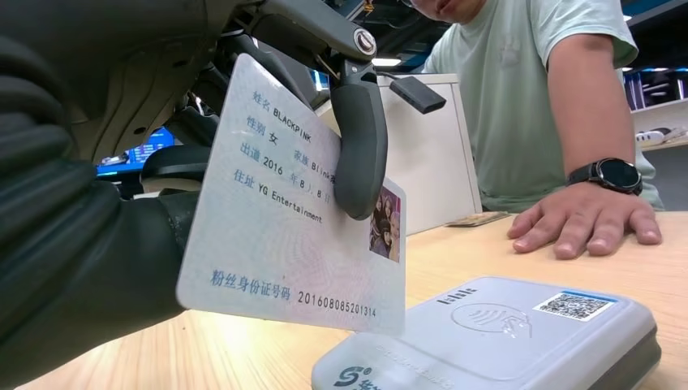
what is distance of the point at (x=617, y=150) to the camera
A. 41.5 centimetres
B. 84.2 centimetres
A
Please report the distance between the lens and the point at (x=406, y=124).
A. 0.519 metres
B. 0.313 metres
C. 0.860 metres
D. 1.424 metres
A
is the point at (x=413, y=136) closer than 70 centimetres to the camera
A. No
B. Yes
B
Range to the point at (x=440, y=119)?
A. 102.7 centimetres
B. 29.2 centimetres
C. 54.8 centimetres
C
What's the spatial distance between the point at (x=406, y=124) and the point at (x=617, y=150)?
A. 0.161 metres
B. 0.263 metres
B
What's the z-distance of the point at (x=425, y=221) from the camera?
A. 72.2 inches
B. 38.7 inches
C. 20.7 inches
C
